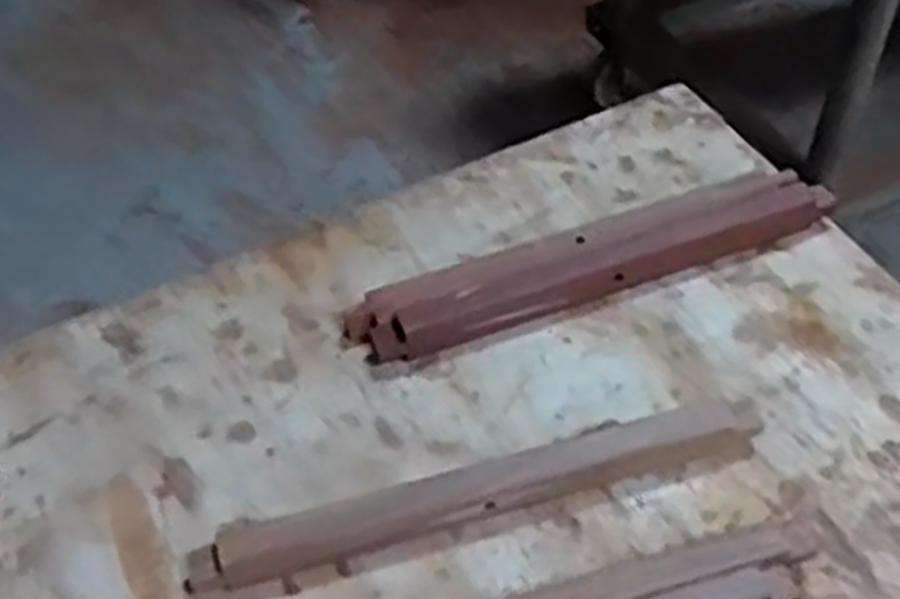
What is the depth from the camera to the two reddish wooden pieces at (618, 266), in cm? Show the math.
Edge pixels: (345, 338), (828, 190)
Actual span parallel to the image plane ≈ 32.1 cm
Span in the image = sqrt((828 - 345)^2 + (338 - 190)^2) = 505 px
Focal length ≈ 1080 px
Distance = focal length * actual span / span in the image = 1080 * 32.1 / 505 = 68.6 cm
